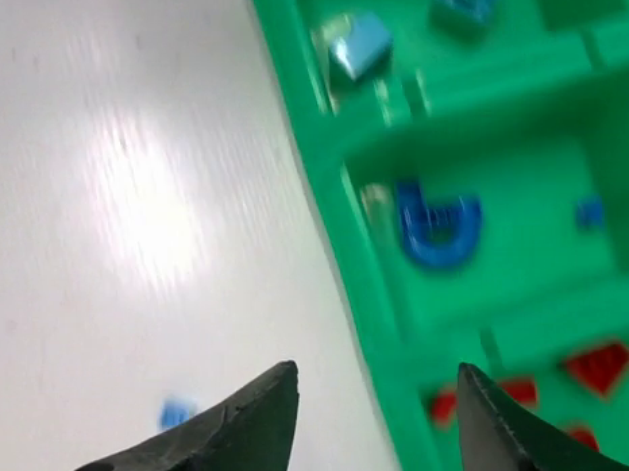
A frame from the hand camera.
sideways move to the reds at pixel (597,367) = 0.12 meters right.
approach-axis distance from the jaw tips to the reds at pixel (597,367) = 0.09 meters.
